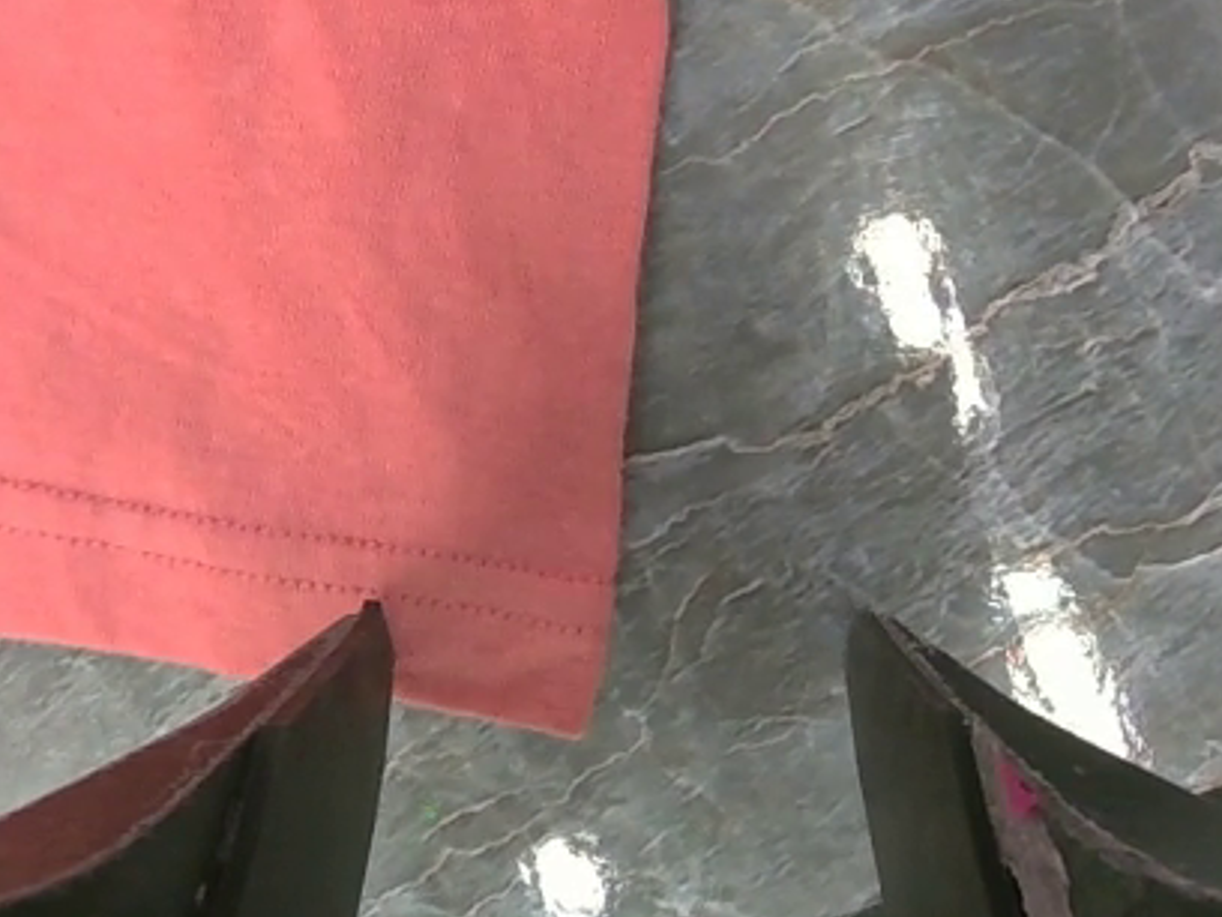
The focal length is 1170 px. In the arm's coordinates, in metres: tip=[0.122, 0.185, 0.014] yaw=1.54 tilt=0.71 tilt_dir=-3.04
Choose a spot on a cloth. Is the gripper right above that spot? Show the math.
Cloth: pixel (172, 118)
Spot straight below the gripper: (626, 628)
Offset right in the picture ≈ -0.057 m
Offset up in the picture ≈ 0.066 m
Picture right, in the arm's axes = (cos(yaw), sin(yaw)) = (cos(1.54), sin(1.54)) = (0.031, 1.000)
Picture up, in the arm's axes = (-sin(yaw), cos(yaw)) = (-1.000, 0.031)
Move = offset right × picture right + offset up × picture up = -0.057 × (0.031, 1.000) + 0.066 × (-1.000, 0.031) = (-0.068, -0.055) m
New position = tip + move = (0.122, 0.185) + (-0.068, -0.055) = (0.054, 0.130) m
Distance to move = √((-0.068)² + (-0.055)²) = 0.087 m
Lined up (within 0.02 m)? 0.087 ≥ 0.02, so no
